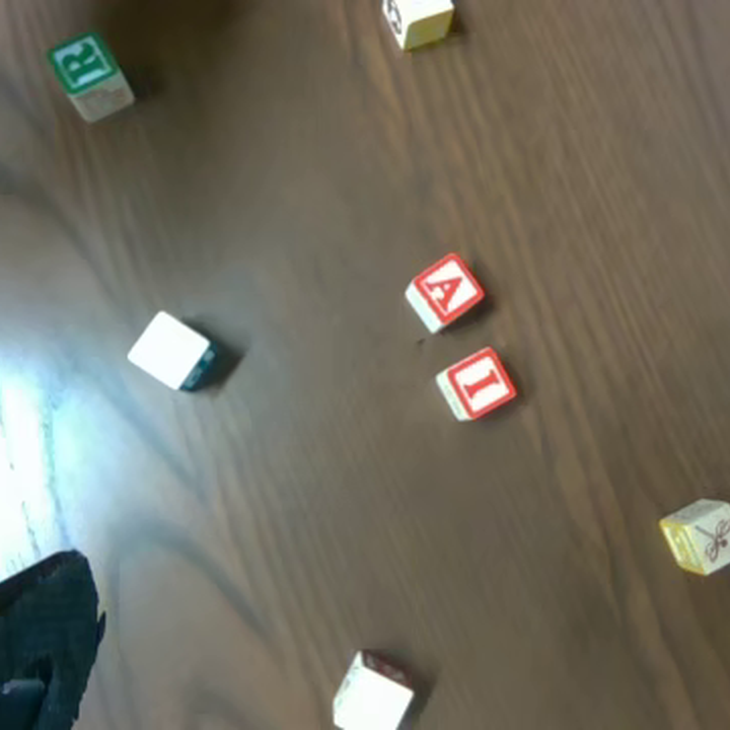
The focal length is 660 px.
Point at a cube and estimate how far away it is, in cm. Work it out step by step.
Position in the image: (477, 386)
Endpoints: (449, 401), (504, 370)
Size in the image = sqrt((504 - 449)^2 + (401 - 370)^2) = 63 px
Physical size ≈ 3.4 cm
Distance from the camera = focal length * physical size / size in the image = 660 * 3.4 / 63 = 35.6 cm
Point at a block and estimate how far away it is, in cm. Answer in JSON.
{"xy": [702, 528], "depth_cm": 35.9}
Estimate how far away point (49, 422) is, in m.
0.351
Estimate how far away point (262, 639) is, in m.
0.351
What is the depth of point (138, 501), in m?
0.352
